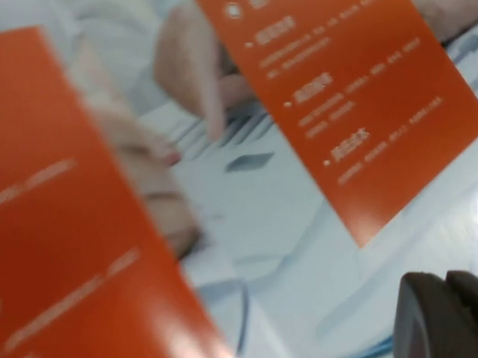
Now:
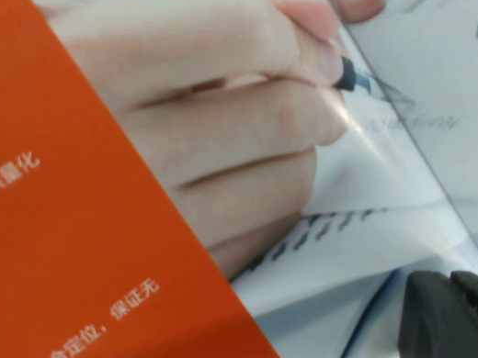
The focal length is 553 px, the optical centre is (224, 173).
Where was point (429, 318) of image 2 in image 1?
on the gripper
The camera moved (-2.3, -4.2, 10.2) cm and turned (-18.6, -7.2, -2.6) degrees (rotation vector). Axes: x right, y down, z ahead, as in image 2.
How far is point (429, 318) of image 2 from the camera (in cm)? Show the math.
Same point in image 1: it moves with the camera, so can't triangulate
Depth ≈ 9.1 cm
